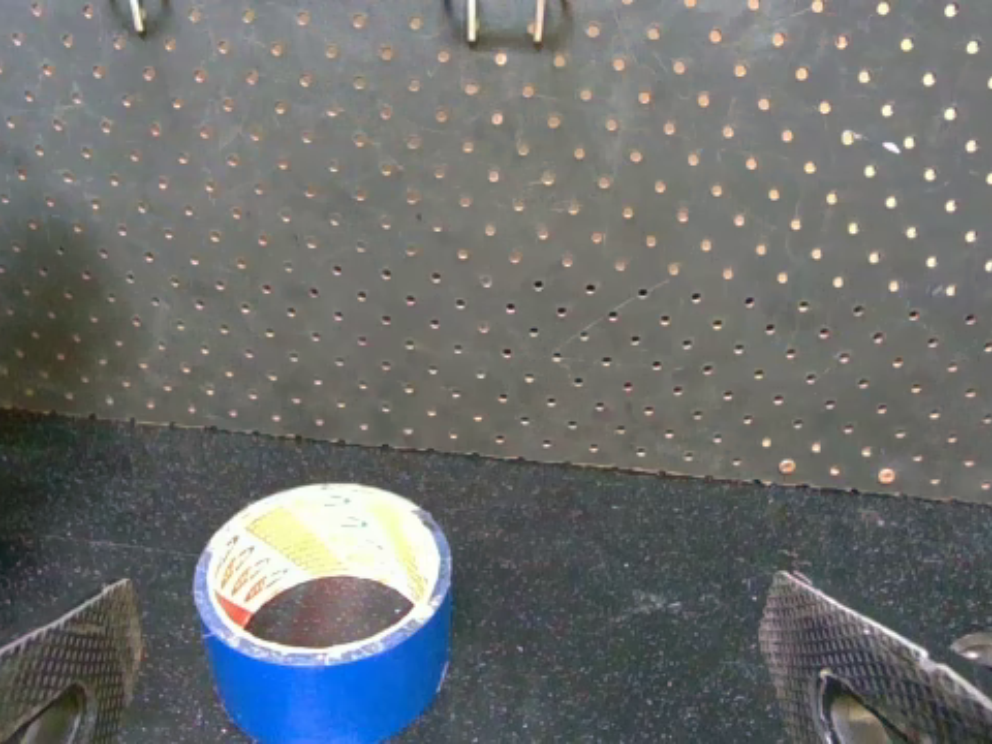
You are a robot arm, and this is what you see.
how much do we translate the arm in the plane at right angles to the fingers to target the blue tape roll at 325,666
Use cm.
Lining the jaws up with the blue tape roll at 325,666 requires a translation of 4.0 centimeters to the left and 10.0 centimeters down.

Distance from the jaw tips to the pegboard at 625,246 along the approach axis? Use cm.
Along the tool axis, the pegboard at 625,246 sits beyond the tool tip by 24.0 centimeters.

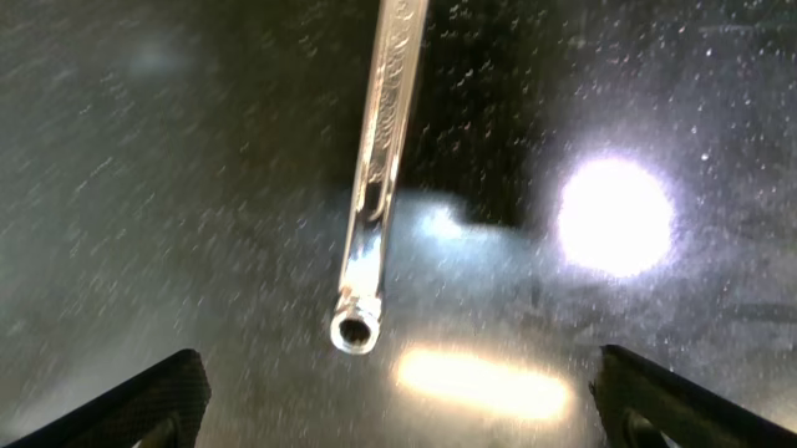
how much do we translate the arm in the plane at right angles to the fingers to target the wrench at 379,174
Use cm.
Lining the jaws up with the wrench at 379,174 requires a translation of 0.6 centimeters to the left and 3.4 centimeters up.

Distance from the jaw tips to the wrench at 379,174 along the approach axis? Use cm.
Along the tool axis, the wrench at 379,174 sits beyond the tool tip by 4.6 centimeters.

